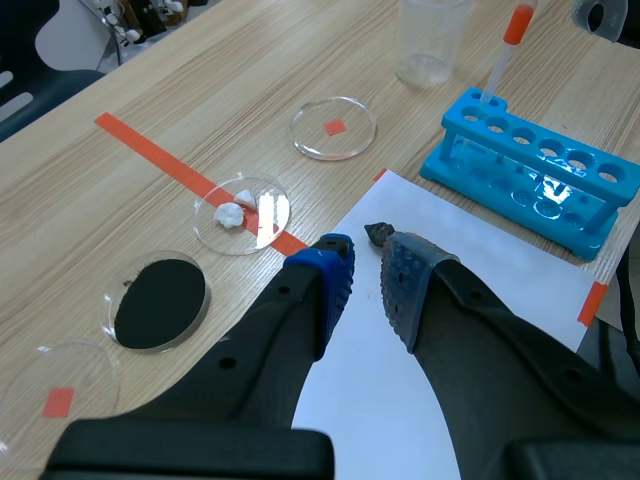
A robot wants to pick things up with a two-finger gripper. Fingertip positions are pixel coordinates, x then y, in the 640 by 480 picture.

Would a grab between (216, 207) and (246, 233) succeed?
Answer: Yes

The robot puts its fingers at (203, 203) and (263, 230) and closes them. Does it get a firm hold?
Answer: Yes

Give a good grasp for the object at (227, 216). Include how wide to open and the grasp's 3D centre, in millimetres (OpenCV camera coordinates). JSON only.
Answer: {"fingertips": [[216, 205], [248, 235]], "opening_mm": 48, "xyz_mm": [-82, -24, 350]}

